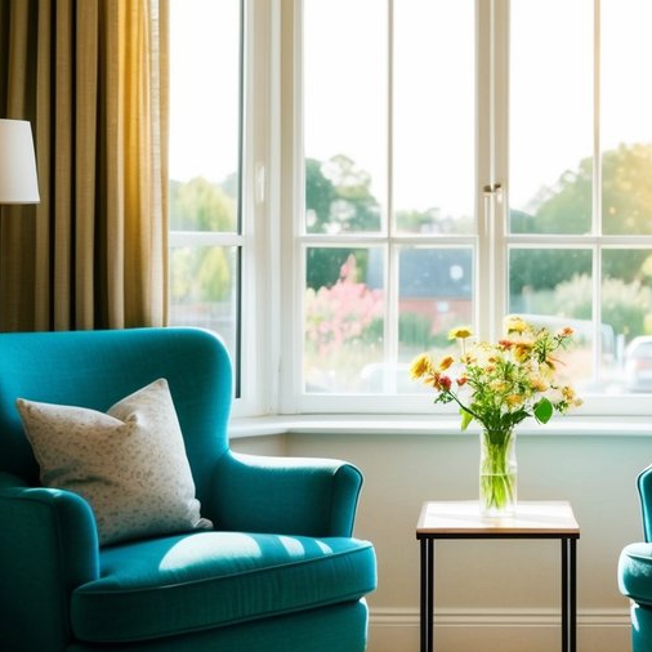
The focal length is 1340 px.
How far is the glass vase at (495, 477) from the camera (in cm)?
346.3
